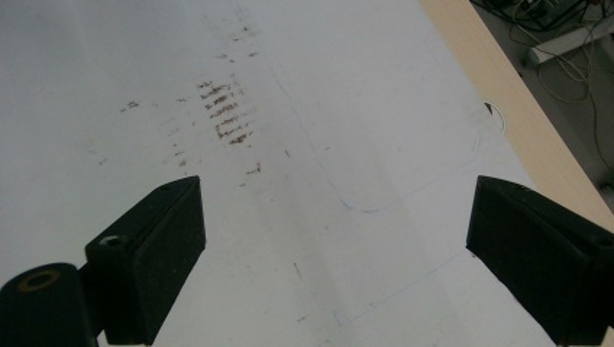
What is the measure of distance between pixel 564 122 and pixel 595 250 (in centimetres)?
143.9

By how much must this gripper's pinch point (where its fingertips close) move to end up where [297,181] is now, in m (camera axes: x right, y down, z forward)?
(-0.017, 0.001, 0.182)

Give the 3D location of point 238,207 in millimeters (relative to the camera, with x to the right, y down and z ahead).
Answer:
(-61, 31, 281)

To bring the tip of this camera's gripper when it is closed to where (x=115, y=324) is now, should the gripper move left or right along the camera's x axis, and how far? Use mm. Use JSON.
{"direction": "left", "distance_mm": 48}

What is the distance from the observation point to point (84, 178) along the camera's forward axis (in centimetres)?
26.9

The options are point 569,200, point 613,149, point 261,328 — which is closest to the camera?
point 261,328

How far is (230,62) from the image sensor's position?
31.8cm

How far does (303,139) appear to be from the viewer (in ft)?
1.006

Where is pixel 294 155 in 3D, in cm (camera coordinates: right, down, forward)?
(-1.1, -1.7, 30.1)

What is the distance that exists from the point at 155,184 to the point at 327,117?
0.566ft

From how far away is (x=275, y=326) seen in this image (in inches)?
10.26

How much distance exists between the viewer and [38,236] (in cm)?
25.3

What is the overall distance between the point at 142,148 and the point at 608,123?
5.232ft

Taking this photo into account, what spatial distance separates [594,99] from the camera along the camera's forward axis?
1.209 metres

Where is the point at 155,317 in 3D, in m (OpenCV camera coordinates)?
(-0.033, 0.032, 0.069)

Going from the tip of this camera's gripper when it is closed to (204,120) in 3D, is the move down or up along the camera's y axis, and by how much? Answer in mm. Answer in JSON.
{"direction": "up", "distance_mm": 56}

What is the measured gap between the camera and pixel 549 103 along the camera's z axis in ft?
3.847

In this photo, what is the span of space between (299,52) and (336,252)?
0.681 feet

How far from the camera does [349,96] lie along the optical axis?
1.071 ft

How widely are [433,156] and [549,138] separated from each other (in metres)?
0.173

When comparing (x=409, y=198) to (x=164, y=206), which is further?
(x=409, y=198)

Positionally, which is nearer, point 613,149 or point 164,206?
point 164,206

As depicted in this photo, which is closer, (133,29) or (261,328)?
(261,328)

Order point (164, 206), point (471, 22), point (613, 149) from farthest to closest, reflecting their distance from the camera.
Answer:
point (613, 149) > point (471, 22) > point (164, 206)

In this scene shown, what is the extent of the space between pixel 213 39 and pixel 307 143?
0.146m

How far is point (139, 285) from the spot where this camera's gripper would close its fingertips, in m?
0.067

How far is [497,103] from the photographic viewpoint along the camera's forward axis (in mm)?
374
